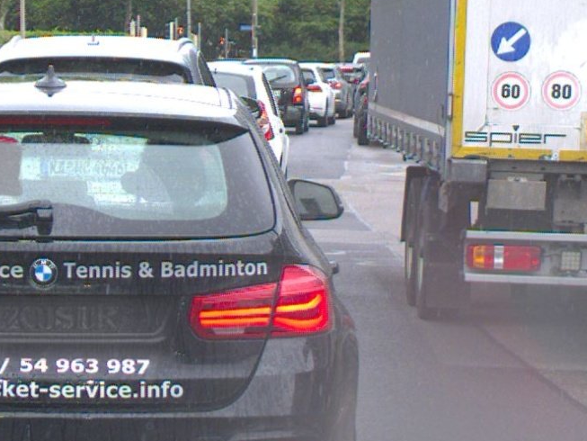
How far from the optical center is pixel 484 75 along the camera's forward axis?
1533 centimetres

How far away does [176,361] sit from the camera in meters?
8.00

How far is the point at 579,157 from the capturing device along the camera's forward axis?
1541 centimetres

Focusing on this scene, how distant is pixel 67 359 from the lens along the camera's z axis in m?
8.03

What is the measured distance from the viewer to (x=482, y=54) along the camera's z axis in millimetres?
15344

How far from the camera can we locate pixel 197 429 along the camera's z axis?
26.2ft

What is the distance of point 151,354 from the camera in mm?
8001

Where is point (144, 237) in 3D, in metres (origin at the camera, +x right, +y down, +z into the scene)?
(-0.42, 0.05, 8.66)

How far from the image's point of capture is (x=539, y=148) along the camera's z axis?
15.4 meters

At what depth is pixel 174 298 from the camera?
26.1 ft
